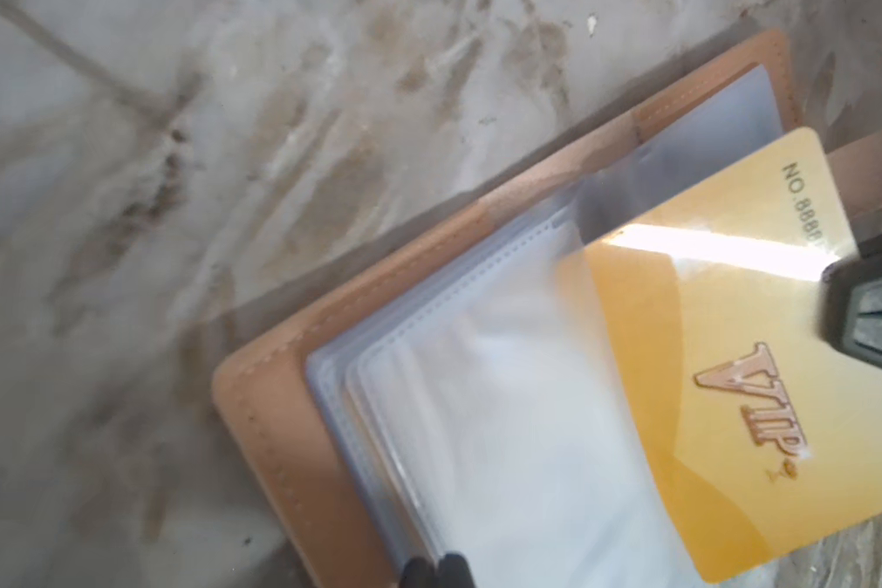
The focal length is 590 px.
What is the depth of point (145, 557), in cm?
9.0
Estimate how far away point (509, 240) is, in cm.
11.6
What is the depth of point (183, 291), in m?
0.09
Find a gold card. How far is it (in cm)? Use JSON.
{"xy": [779, 435], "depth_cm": 12.4}
